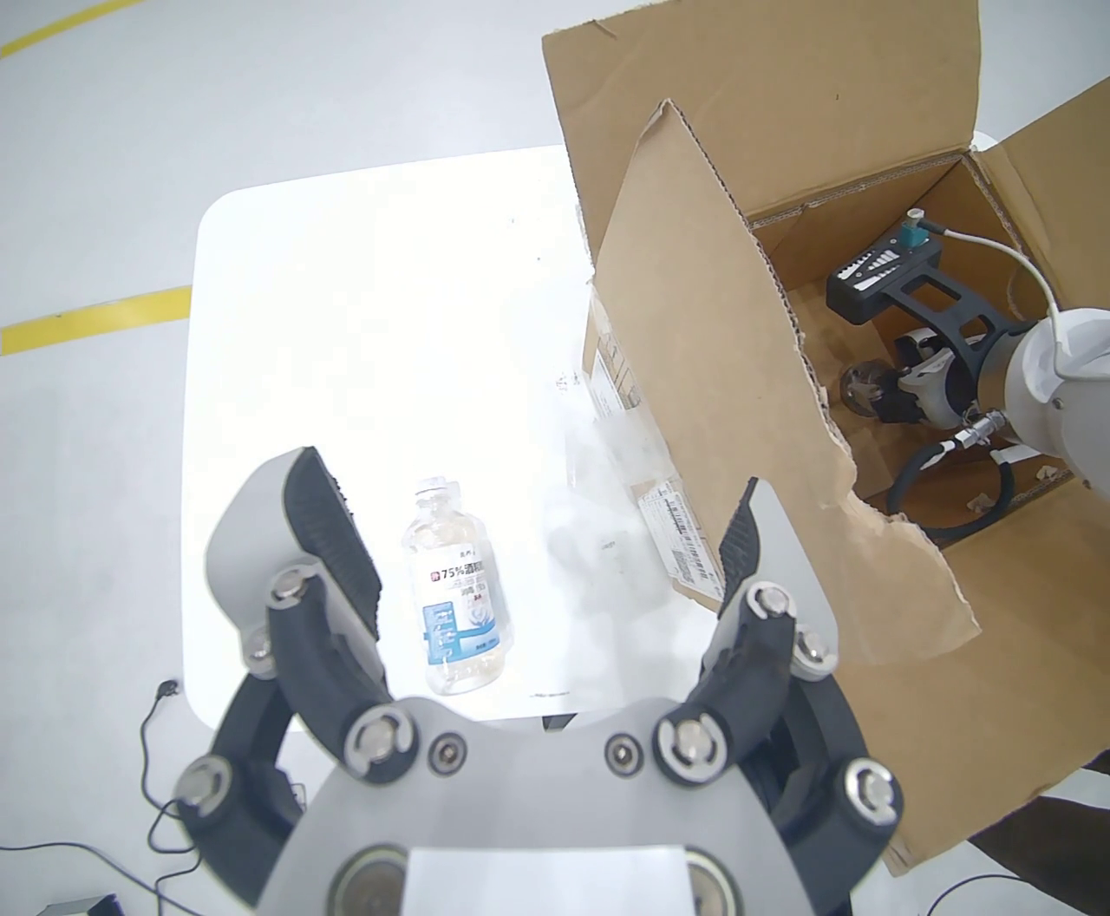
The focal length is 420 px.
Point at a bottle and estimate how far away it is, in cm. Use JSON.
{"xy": [448, 573], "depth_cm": 33.8}
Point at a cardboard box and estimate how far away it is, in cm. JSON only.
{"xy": [834, 119], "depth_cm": 24.7}
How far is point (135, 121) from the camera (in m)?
1.258
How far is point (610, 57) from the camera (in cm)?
21.4
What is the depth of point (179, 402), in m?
1.099
